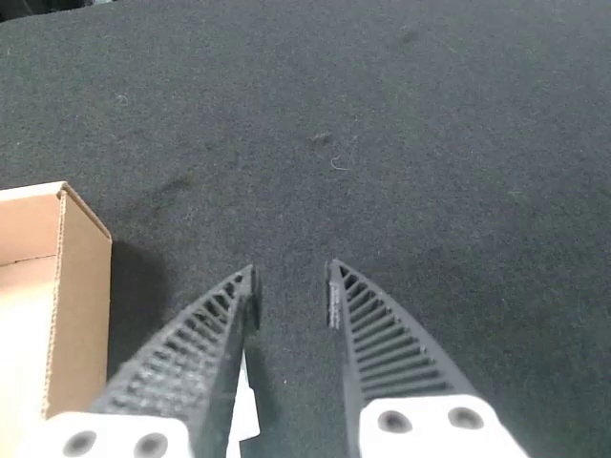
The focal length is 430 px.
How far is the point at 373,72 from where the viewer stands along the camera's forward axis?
28.0 centimetres

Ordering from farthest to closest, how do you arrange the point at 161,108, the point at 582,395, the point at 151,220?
the point at 161,108 → the point at 151,220 → the point at 582,395

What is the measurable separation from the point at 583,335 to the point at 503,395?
47 millimetres

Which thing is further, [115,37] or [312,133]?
[115,37]

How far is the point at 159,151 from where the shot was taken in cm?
25.6

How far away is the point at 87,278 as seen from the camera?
0.183m

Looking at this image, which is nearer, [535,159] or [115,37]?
[535,159]

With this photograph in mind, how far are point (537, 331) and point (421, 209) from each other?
7.7 cm

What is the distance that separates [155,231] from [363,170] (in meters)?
0.118

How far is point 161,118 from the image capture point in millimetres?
269

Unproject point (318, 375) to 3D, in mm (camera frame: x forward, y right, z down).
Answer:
(187, 8, 66)

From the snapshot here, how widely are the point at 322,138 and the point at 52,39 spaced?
221 millimetres

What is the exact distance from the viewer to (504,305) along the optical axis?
7.83 inches

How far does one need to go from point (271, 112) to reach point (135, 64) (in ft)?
0.350

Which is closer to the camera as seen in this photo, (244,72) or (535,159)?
(535,159)

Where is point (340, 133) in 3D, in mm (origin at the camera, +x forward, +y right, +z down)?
(256, 24, -54)

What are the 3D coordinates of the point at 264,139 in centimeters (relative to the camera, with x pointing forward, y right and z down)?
(25.7, -2.1, -5.0)

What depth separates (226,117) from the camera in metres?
0.267

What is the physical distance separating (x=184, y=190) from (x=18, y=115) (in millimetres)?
132

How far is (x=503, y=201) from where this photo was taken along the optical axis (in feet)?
0.743

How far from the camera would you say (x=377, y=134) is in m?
0.254

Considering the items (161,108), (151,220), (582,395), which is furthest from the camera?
(161,108)

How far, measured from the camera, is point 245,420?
171 mm
